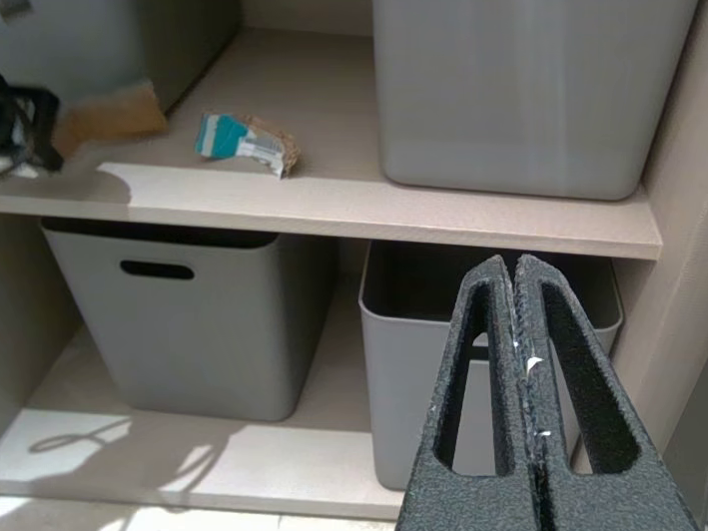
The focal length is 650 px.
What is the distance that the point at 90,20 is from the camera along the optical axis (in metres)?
0.610

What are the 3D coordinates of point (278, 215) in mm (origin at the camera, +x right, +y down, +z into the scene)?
(-64, -43, 580)

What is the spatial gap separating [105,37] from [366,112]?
263 mm

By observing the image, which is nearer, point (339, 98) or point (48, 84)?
point (48, 84)

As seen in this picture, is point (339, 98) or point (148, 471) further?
point (148, 471)

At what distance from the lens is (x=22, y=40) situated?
0.630 metres

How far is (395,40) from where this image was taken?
1.745 feet

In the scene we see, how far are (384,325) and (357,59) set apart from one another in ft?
1.253

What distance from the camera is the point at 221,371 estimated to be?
862 mm

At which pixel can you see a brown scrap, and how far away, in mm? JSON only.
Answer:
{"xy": [109, 119], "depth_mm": 666}

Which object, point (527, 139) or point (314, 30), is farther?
point (314, 30)

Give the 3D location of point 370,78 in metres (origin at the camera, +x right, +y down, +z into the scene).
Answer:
(0.023, -0.227, 0.800)

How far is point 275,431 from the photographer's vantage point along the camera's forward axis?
90.4cm

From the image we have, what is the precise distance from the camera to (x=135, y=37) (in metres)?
0.645

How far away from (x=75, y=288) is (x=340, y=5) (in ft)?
1.605

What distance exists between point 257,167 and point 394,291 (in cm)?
28.6

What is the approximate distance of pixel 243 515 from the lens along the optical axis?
33.19 inches

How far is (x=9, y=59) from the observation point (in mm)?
643
